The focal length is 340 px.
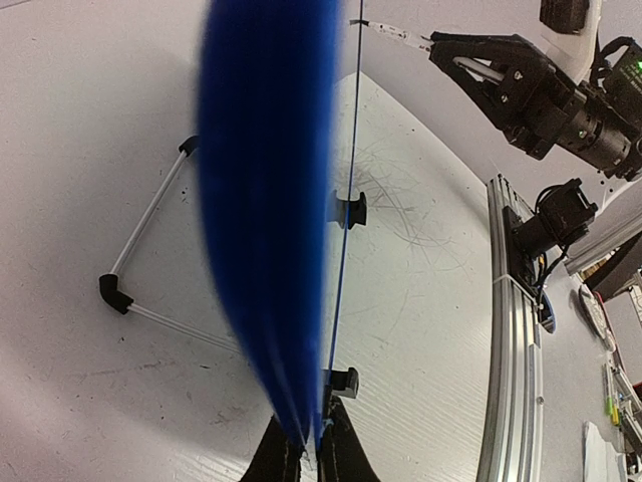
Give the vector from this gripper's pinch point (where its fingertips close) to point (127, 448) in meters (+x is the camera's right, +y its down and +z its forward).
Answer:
(-0.097, 0.059, 0.043)

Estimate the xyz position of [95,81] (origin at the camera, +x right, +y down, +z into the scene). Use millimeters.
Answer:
(-200, -141, 250)

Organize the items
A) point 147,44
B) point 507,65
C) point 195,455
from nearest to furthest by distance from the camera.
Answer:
1. point 195,455
2. point 507,65
3. point 147,44

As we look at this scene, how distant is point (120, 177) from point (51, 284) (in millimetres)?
95

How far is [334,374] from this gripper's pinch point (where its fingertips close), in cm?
11.9

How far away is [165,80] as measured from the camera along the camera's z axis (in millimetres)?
298

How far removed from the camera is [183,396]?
0.17 m

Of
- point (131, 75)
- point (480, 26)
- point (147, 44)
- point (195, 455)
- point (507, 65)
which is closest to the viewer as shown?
point (195, 455)

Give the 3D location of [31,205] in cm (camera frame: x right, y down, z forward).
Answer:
(-18.4, -1.9, 17.1)

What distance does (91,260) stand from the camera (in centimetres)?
17.9

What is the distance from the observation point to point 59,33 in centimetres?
25.4

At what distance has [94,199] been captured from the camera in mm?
200

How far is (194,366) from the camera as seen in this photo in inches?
7.16

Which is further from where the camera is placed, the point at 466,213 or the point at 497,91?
the point at 466,213

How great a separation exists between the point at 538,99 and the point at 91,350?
0.33 meters

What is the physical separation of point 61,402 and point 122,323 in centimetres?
5.9

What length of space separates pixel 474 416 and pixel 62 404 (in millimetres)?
336

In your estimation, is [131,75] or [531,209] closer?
[131,75]

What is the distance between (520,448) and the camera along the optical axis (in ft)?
0.87

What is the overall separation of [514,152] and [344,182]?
463 mm

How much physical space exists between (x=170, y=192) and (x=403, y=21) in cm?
55.0

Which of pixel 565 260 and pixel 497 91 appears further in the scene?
pixel 565 260

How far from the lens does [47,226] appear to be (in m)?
0.17

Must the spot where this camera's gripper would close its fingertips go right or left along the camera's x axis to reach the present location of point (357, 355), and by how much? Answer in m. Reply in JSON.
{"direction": "right", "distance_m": 0.034}

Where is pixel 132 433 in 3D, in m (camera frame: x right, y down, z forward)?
(-0.095, 0.105, 0.142)

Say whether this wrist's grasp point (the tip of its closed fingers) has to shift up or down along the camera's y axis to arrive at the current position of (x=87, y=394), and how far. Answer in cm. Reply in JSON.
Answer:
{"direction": "down", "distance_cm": 3.2}

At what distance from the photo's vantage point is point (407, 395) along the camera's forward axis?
0.822ft
